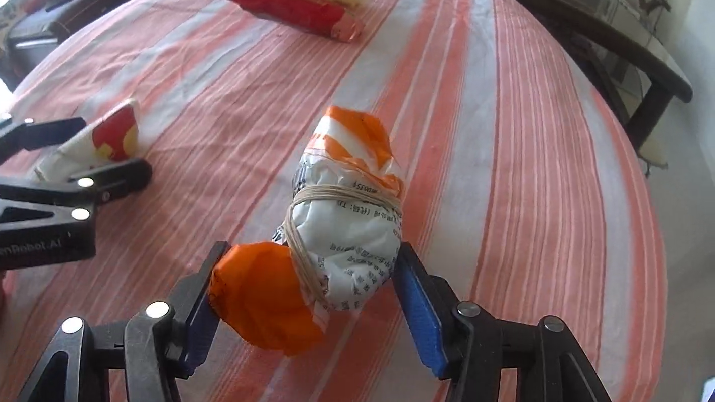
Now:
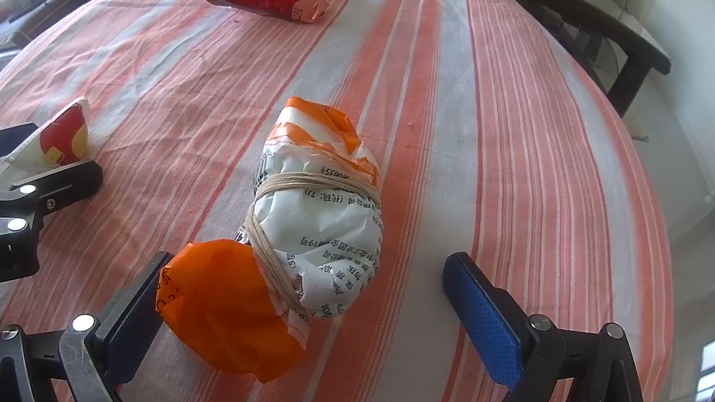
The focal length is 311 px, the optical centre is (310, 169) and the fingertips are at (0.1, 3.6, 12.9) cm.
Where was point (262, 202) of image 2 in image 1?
[299, 208]
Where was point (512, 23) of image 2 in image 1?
[537, 51]
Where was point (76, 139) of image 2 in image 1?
[127, 137]
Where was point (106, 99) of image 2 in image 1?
[153, 101]
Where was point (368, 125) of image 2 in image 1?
[396, 145]
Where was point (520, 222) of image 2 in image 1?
[523, 242]
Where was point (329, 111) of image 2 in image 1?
[365, 119]
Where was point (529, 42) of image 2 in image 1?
[552, 70]
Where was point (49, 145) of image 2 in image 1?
[101, 142]
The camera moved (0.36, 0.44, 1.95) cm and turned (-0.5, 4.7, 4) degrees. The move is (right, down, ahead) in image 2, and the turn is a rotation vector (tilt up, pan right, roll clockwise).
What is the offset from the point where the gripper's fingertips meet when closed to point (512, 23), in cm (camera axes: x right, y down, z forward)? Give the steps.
In image 1: (537, 51)
Lens distortion: too large to triangulate
Depth: about 21.5 cm
Right of the camera: about 18.4 cm
Down from the camera: about -13.2 cm
From the fingertips = (right, down, depth) - fingertips = (18.4, -13.2, 21.5) - (0.1, 3.6, 12.9) = (18.3, -16.8, 8.6) cm
Would the fingertips close on that exact spot? no
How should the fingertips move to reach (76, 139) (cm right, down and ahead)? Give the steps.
In image 1: (127, 137)
Lens distortion: too large to triangulate
Depth: about 13.3 cm
Right of the camera: about -12.8 cm
Down from the camera: about -1.6 cm
From the fingertips = (right, down, depth) - fingertips = (-12.8, -1.6, 13.3) - (0.1, 3.6, 12.9) = (-12.9, -5.2, 0.4) cm
Would the fingertips close on that exact spot? no
